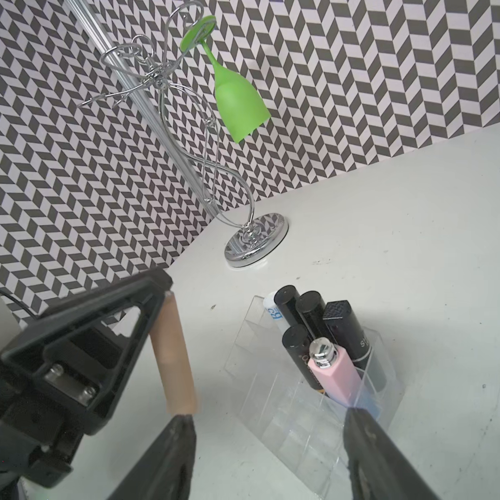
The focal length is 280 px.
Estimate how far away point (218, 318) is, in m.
0.446
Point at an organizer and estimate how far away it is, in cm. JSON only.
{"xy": [298, 442], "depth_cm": 23.9}
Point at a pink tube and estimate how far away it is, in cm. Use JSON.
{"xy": [336, 376], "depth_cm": 17.3}
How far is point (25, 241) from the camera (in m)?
0.592
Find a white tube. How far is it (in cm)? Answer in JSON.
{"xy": [270, 308], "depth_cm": 23.9}
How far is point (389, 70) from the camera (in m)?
0.480
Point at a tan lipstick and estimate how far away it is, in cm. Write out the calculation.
Position in the image: (173, 355)
Edge pixels: (155, 358), (187, 351)
Size in pixels = sqrt((187 - 155)^2 + (358 - 351)^2) = 33 px
Physical size: about 2.0 cm
Distance = focal length * physical size / size in pixels = 280 * 2.0 / 33 = 17.0 cm
